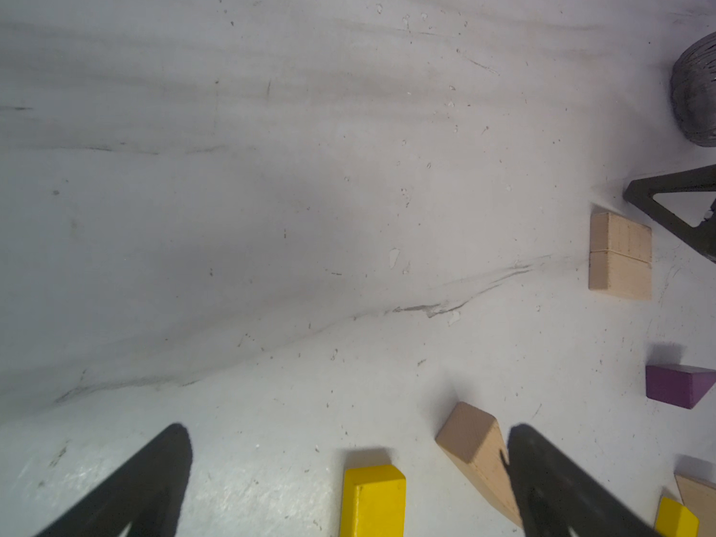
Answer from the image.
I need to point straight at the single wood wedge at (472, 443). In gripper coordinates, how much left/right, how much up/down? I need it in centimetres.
It's 6.3 centimetres right and 7.0 centimetres down.
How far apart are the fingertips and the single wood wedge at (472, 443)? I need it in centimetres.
The gap is 10.6 centimetres.
